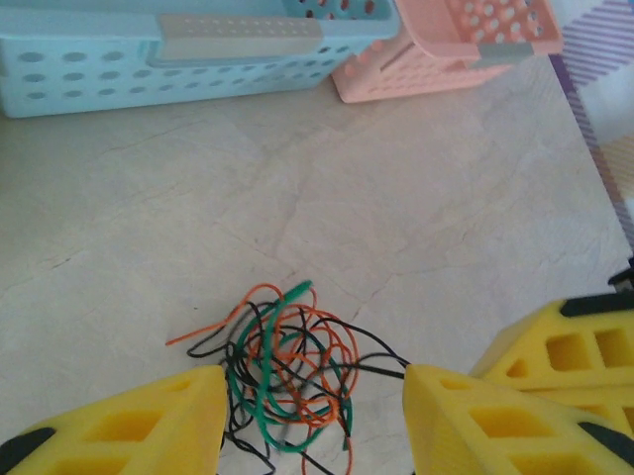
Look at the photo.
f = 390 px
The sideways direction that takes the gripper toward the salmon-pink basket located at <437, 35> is right.
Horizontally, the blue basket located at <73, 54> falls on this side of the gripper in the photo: left
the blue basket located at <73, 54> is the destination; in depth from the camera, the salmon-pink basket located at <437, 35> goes closer
